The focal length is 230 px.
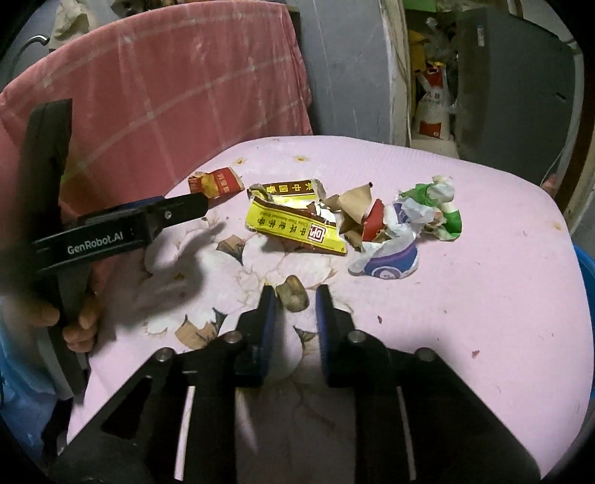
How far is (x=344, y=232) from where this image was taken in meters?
0.153

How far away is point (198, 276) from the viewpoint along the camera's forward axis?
149mm

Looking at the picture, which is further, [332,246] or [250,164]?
[250,164]

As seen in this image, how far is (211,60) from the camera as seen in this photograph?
242 millimetres

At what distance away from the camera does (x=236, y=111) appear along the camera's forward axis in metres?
0.328

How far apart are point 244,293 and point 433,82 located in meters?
1.509

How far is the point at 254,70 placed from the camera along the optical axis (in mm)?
321

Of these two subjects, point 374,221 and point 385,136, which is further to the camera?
point 385,136

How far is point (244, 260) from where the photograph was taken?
0.155 m

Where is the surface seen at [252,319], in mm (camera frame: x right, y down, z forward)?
(-18, 36, 93)

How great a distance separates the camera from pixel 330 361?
0.231ft

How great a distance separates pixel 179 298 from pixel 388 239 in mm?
139

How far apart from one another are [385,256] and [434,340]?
0.053m

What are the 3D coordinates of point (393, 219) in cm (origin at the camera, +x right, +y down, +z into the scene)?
(5.6, -1.0, 12.0)

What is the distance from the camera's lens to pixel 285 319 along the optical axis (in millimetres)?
115

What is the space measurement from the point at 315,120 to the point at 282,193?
53.6 centimetres

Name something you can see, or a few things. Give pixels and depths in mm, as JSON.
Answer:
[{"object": "brown scrap", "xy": [294, 298], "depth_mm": 118}]

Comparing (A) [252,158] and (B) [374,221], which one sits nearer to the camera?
(B) [374,221]
